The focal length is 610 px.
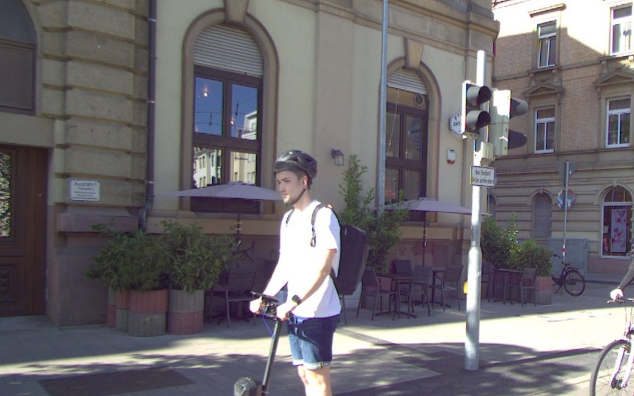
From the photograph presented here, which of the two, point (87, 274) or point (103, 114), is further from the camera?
point (103, 114)

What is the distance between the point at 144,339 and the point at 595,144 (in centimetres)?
2285

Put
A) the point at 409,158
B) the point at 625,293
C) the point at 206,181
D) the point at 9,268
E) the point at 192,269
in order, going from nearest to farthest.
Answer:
the point at 625,293
the point at 192,269
the point at 9,268
the point at 409,158
the point at 206,181

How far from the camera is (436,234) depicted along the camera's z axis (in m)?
13.2

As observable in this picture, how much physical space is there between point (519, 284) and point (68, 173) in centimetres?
878

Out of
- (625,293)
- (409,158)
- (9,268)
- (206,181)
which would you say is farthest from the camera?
(206,181)

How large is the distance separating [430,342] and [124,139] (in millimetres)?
5511

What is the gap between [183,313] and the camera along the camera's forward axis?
860cm

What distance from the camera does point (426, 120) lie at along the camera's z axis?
13640mm

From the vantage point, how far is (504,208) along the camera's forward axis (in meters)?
28.6

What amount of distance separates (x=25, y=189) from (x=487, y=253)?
9378 millimetres

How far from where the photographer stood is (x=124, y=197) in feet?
32.1

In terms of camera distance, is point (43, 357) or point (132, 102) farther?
point (132, 102)

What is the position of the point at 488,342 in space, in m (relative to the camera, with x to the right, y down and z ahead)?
(2.41, 1.94, 8.14)

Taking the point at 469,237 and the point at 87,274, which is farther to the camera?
the point at 469,237

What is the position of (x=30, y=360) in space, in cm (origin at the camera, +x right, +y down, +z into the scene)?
(-306, 171, 691)

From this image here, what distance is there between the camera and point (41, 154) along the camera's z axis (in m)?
9.84

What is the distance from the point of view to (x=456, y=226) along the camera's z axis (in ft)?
44.7

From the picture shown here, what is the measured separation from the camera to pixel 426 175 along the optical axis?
532 inches

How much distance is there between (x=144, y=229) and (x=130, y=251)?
0.58 meters

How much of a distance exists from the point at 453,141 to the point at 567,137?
15088 millimetres

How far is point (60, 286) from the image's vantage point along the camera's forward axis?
360 inches

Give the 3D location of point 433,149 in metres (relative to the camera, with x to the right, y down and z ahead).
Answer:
(2.64, -1.04, 13.48)
